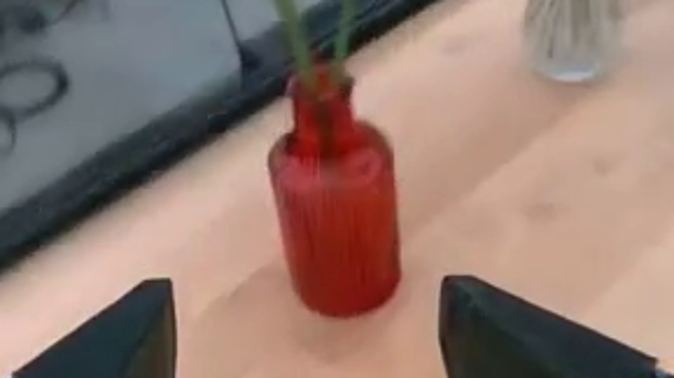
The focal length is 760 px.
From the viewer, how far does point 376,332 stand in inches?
15.19

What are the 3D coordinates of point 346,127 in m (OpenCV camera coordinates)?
(0.003, -0.027, 0.340)

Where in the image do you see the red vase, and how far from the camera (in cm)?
[332,204], 34.2 cm

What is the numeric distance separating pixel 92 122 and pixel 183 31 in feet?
1.595

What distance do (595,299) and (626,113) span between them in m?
0.154

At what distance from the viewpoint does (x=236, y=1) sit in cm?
243.3

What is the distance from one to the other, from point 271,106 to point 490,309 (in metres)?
0.452

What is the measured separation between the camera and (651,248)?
1.354 ft

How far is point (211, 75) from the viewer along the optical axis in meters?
2.111

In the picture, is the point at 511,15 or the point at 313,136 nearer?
the point at 313,136

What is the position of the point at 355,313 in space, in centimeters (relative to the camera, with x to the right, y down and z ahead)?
(0.8, 6.4, 39.3)

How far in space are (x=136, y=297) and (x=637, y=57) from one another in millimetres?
508

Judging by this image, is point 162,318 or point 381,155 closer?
point 162,318

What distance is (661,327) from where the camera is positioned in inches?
14.79

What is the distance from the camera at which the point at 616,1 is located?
0.496 m

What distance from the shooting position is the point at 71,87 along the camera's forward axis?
2.149 m

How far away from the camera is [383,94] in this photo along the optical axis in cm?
53.6
